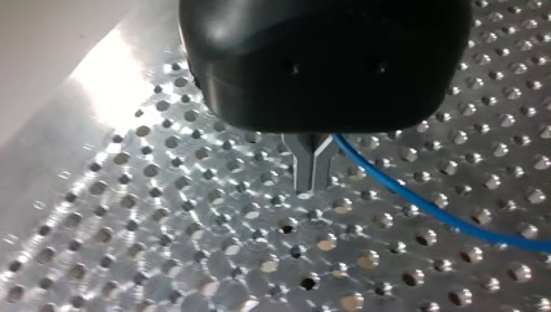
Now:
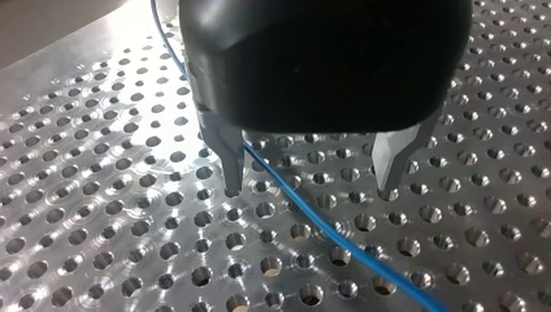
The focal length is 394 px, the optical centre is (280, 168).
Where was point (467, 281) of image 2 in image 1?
out of view
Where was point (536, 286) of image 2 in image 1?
out of view
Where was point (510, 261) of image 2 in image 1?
out of view
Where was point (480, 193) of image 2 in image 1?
out of view
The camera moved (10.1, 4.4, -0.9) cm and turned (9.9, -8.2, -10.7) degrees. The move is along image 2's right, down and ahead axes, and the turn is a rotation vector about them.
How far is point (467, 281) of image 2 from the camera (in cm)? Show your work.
Same point in image 1: out of view, so can't triangulate
Depth ≈ 15.2 cm
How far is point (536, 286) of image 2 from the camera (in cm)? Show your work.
Same point in image 1: out of view, so can't triangulate
Depth ≈ 14.8 cm
